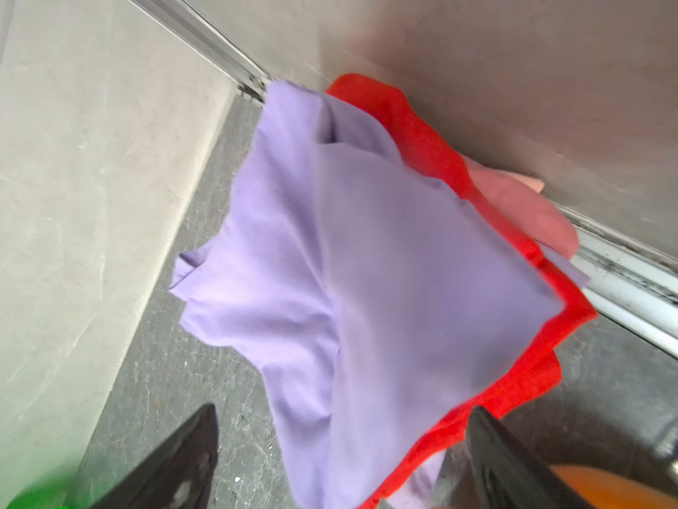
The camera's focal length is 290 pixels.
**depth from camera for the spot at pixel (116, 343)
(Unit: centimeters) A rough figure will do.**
Close to 57 cm.

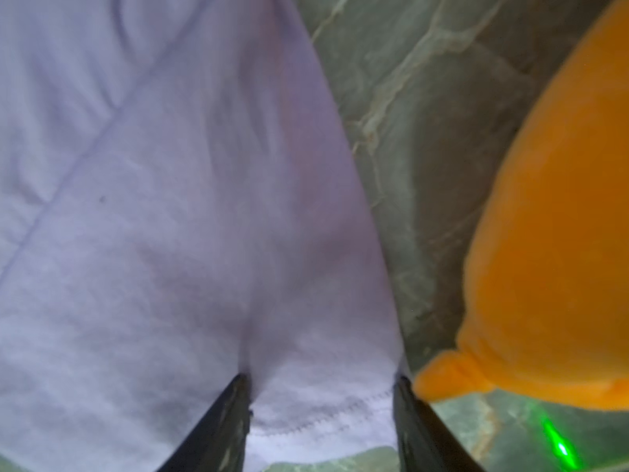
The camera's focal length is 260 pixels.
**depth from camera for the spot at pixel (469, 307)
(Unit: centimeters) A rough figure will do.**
Close to 6 cm.

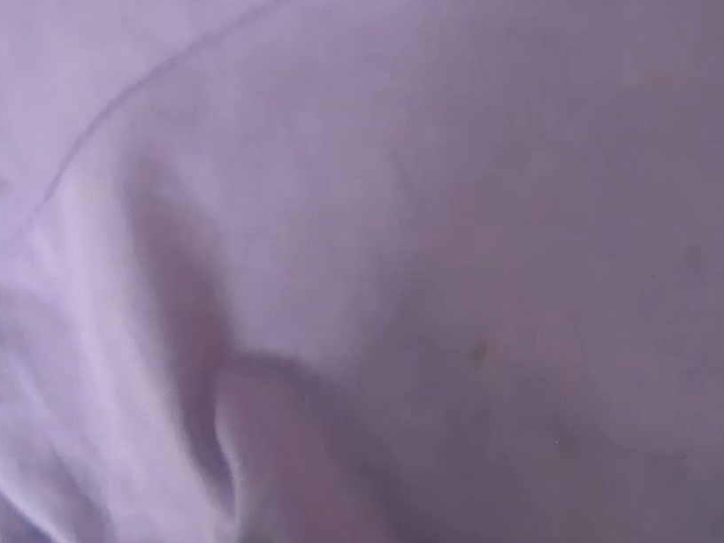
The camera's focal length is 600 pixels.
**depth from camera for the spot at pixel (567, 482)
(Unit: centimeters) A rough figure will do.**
Close to 9 cm.

